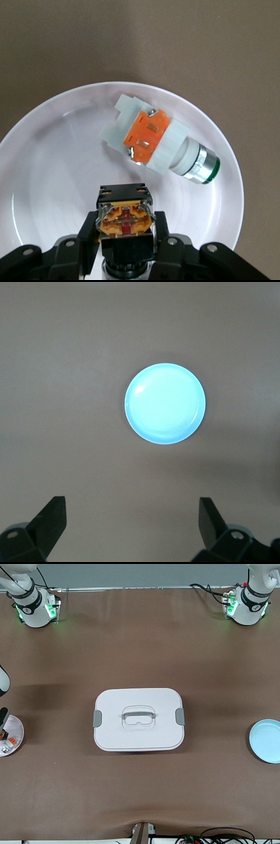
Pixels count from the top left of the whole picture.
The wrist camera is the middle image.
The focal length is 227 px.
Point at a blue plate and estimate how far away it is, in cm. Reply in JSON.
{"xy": [165, 403], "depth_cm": 53.0}
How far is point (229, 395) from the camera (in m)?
0.53
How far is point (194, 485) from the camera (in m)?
0.55
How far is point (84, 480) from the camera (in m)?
0.56
